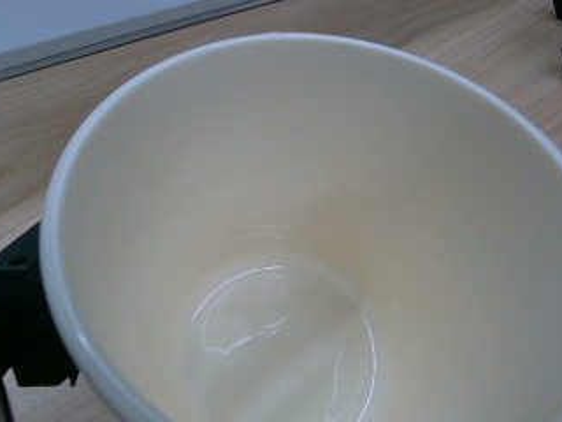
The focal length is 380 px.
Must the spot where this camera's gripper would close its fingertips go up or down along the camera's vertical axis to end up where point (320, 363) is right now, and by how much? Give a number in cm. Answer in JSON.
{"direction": "down", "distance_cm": 4.3}

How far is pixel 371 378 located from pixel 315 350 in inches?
0.70

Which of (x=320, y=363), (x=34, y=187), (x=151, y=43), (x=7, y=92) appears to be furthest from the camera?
(x=151, y=43)

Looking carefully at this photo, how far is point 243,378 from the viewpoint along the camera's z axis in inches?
4.20

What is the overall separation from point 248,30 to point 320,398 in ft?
0.768

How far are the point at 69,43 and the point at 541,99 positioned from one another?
288 millimetres

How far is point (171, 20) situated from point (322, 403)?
235 mm

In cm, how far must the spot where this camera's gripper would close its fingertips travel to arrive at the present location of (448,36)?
24.9

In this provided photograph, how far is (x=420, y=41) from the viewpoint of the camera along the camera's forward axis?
27.5cm

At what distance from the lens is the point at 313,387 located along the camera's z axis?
0.354 feet

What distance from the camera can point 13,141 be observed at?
175mm

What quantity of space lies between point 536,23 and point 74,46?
0.348m

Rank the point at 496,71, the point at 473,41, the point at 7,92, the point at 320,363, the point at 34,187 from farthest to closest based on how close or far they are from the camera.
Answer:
the point at 473,41
the point at 496,71
the point at 7,92
the point at 34,187
the point at 320,363

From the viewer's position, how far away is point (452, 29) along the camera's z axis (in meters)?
0.294

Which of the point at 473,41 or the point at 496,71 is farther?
the point at 473,41

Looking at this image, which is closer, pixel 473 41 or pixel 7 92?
pixel 7 92

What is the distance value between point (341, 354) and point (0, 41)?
22.9 cm

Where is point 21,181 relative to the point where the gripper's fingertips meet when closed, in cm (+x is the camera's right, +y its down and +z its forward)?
(-11.9, -1.5, 5.0)

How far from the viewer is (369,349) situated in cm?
11.8

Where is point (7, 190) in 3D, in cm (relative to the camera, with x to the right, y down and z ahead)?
(-11.6, -0.9, 15.8)

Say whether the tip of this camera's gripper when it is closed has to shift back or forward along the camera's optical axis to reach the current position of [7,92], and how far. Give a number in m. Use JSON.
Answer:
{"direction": "forward", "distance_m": 0.083}

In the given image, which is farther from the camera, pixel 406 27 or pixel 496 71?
pixel 406 27

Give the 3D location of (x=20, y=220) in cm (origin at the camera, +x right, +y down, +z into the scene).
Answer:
(-10.5, 0.4, 15.0)

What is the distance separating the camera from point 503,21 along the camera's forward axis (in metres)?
0.312

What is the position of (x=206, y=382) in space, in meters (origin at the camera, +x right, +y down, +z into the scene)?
(-0.021, 0.047, 0.105)

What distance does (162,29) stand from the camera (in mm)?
240

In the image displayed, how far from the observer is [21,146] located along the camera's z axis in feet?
0.569
